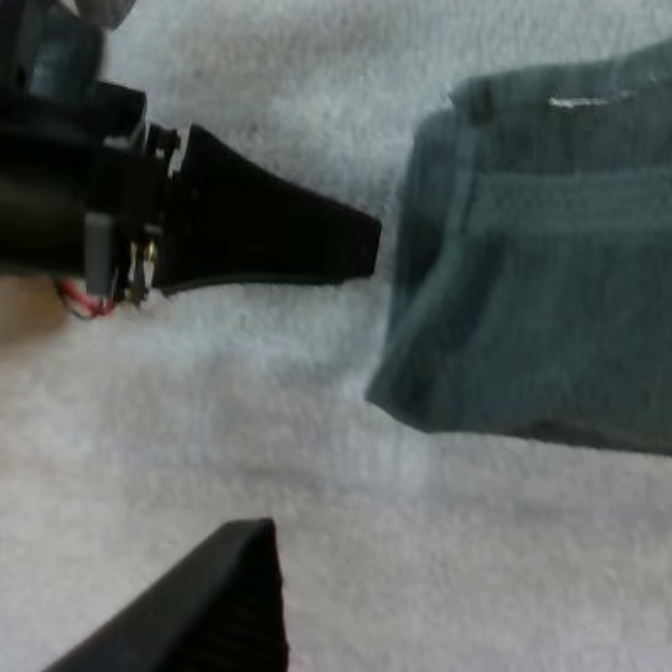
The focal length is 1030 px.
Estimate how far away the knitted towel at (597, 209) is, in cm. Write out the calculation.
True span ≈ 14.3 cm
Edges: (571, 441), (614, 60)
Apparent span = √((614 - 571)² + (441 - 60)²) = 383 px
Distance = focal length · true span / apparent span = 1030 · 14.3 / 383 = 38.5 cm
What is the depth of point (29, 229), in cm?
32.0
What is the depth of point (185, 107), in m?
0.510
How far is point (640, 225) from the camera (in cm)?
36.5
